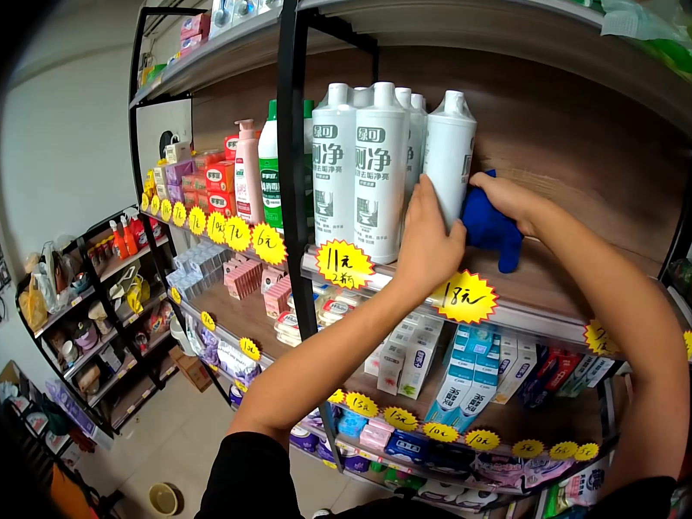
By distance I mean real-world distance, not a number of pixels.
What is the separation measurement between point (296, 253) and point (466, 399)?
435mm

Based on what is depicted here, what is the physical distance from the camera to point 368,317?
28.8 cm

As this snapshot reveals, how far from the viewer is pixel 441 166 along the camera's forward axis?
34.0 cm

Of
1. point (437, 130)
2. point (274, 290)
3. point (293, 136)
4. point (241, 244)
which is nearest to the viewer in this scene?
point (437, 130)

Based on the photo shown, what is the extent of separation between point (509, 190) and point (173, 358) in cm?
239.8

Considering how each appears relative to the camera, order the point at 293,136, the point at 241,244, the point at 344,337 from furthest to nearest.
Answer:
the point at 241,244 → the point at 293,136 → the point at 344,337

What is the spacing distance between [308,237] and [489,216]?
0.979 feet

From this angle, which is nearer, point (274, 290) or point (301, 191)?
point (301, 191)

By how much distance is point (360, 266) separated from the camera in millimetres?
405

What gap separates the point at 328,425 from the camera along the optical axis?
82.3cm

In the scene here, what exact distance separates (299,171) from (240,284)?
0.730 meters

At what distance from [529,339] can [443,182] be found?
0.476 meters

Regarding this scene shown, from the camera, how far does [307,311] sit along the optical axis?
536 millimetres

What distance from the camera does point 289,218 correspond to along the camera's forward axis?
0.424m

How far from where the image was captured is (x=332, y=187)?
38.0 centimetres

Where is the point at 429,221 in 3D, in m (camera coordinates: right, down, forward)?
(0.100, -0.047, 0.308)

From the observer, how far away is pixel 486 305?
0.328 metres

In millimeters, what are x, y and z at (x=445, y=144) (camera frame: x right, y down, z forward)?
(134, -160, 323)

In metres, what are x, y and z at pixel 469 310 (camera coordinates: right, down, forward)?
(0.173, 0.073, 0.341)

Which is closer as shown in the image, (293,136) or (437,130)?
(437,130)

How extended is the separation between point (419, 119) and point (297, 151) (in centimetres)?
19.2

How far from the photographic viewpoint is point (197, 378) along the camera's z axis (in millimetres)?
1682

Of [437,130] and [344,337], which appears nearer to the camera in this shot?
[344,337]
